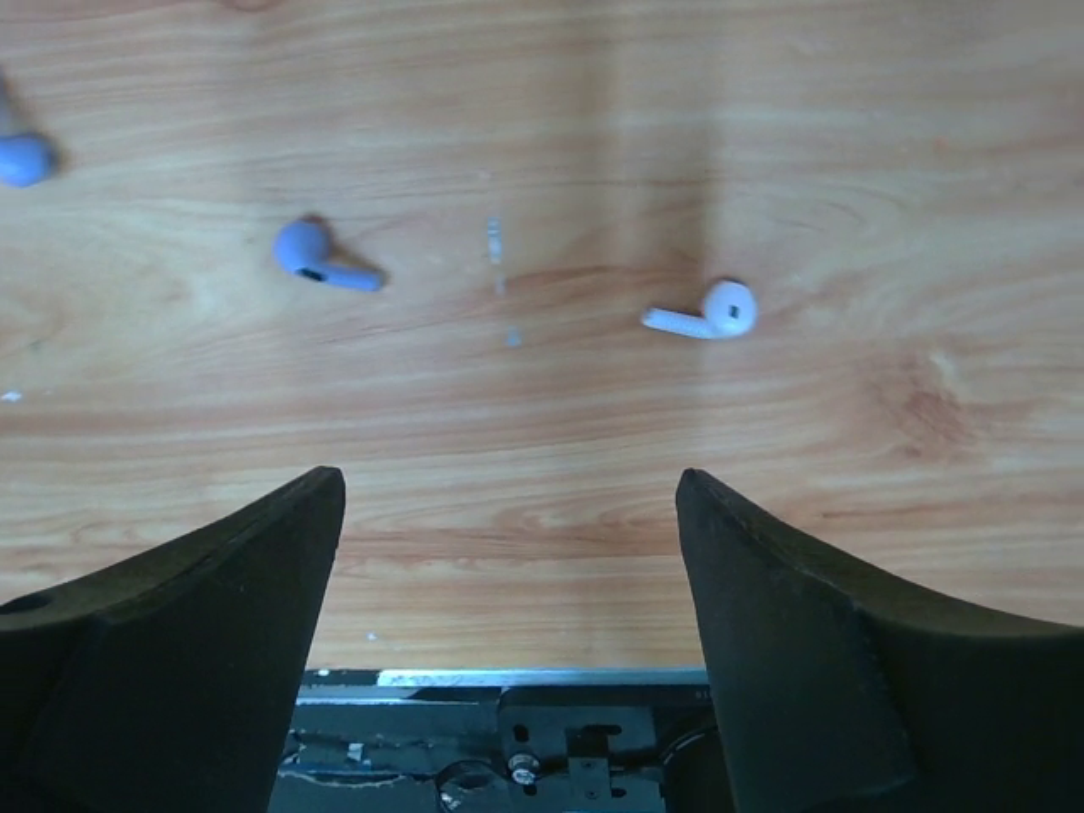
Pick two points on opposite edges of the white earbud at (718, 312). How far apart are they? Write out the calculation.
Physical span ≈ 2.7 cm
Edge pixels: (669, 331), (753, 300)
Apparent span = √((753 - 669)² + (331 - 300)²) = 90 px
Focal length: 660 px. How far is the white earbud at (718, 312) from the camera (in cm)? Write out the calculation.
Distance from the camera = focal length × physical span / apparent span = 660 × 2.7 / 90 = 19.8 cm
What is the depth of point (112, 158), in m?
0.20
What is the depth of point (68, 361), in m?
0.23
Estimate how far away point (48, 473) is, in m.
0.26
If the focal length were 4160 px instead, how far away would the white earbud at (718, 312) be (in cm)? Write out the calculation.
Distance from the camera = focal length × physical span / apparent span = 4160 × 2.7 / 90 = 124.8 cm
